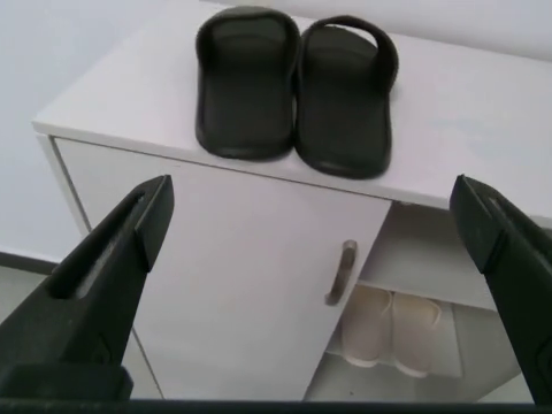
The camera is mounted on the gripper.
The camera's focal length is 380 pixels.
between pixel (x=350, y=150) and pixel (x=320, y=395) which is further from camera Pixel (x=320, y=395)
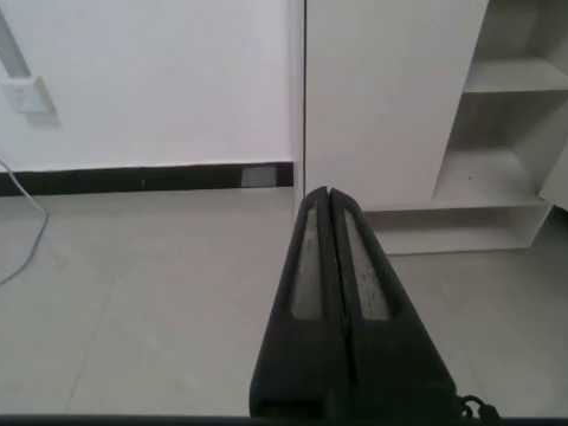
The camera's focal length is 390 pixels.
between the cabinet located at (x=394, y=96) and pixel (x=167, y=36) which is further from camera Pixel (x=167, y=36)
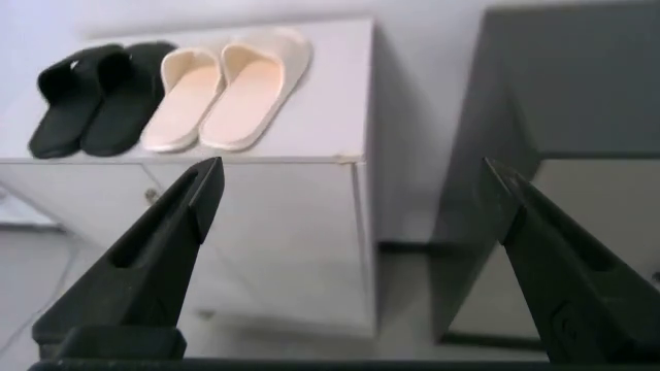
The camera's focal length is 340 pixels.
between pixel (x=39, y=292) and pixel (x=48, y=134) which is further from camera Pixel (x=39, y=292)
